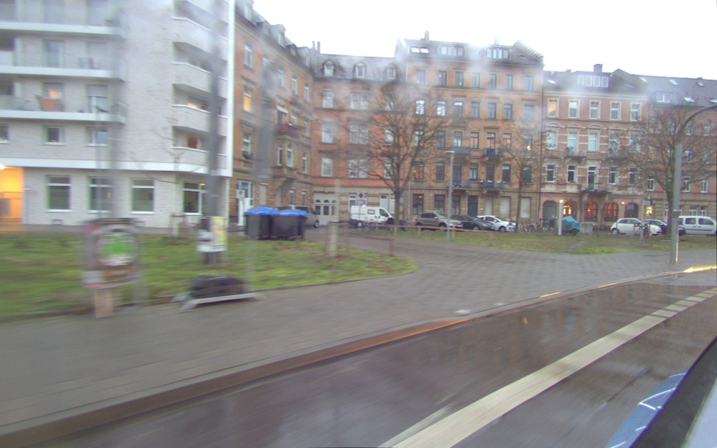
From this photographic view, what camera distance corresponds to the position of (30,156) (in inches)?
973

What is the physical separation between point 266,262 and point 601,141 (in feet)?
154

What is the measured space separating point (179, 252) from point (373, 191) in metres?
31.3

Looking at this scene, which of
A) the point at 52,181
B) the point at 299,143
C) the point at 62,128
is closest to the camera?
the point at 62,128

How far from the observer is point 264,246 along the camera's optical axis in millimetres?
14181

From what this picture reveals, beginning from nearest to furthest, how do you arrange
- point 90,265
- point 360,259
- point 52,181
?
point 90,265 < point 360,259 < point 52,181

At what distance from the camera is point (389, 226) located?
1162 inches

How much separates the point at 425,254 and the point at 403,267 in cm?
323

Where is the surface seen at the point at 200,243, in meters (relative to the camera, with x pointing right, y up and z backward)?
(-4.01, -0.59, -9.69)

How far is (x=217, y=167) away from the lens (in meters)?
9.57

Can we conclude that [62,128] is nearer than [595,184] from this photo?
Yes

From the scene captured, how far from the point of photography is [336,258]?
10.6 metres

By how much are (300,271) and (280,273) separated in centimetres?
48

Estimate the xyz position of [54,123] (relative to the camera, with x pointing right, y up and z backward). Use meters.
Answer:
(-19.93, 6.21, -24.72)

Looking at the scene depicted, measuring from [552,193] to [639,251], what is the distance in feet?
94.0

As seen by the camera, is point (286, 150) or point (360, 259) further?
point (286, 150)

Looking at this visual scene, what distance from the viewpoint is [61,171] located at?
83.2 ft

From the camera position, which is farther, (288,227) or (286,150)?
(286,150)

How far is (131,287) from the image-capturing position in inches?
250

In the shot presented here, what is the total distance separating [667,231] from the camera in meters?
31.8

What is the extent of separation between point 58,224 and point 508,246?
27983 millimetres

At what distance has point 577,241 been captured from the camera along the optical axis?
850 inches

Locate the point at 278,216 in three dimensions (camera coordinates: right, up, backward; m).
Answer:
(-3.59, 0.16, -17.75)
